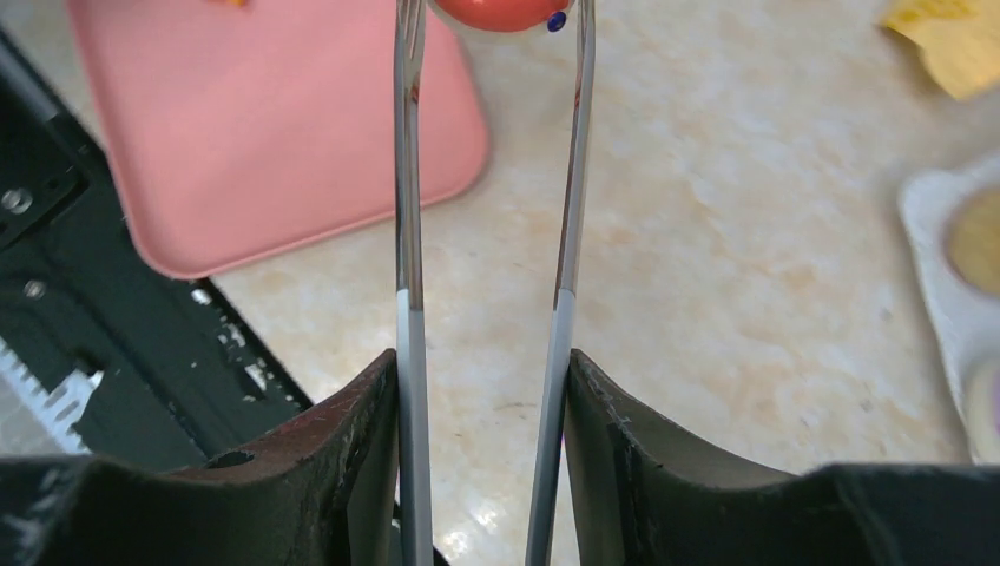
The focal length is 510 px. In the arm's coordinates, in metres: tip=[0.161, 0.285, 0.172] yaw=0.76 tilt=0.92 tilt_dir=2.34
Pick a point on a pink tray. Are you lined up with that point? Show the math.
Pink tray: pixel (244, 91)
Spot straight below the gripper: (493, 334)
Offset right in the picture ≈ -0.155 m
Offset up in the picture ≈ 0.149 m
Picture right, in the arm's axes = (cos(yaw), sin(yaw)) = (cos(0.76), sin(0.76)) = (0.725, 0.689)
Picture up, in the arm's axes = (-sin(yaw), cos(yaw)) = (-0.689, 0.725)
Move = offset right × picture right + offset up × picture up = -0.155 × (0.725, 0.689) + 0.149 × (-0.689, 0.725) = (-0.215, 0.001) m
Target = tip + move = (0.161, 0.285) + (-0.215, 0.001) = (-0.054, 0.286) m
Length of the move = √((-0.215)² + 0.001²) = 0.215 m
Lined up (within 0.02 m)? 0.215 ≥ 0.02, so no
